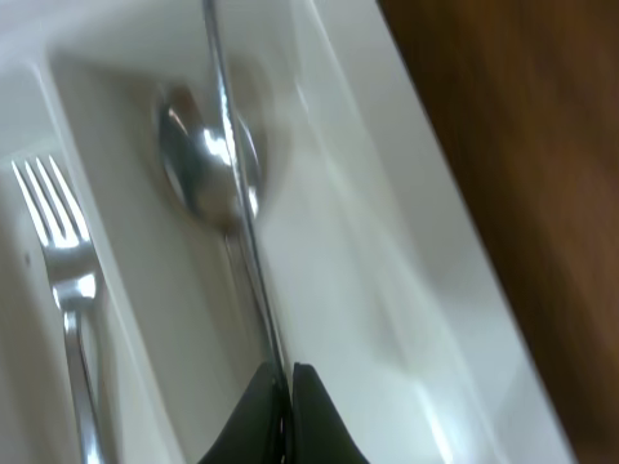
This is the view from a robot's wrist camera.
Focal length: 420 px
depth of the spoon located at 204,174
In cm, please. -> Around 18.5 cm.
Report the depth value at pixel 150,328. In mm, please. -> Around 149 mm.
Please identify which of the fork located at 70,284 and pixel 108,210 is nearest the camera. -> Pixel 108,210.
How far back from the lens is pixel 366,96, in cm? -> Around 14.2 cm.
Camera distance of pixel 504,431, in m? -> Around 0.129 m.
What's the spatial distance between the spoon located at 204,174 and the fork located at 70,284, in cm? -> Around 8.3 cm.
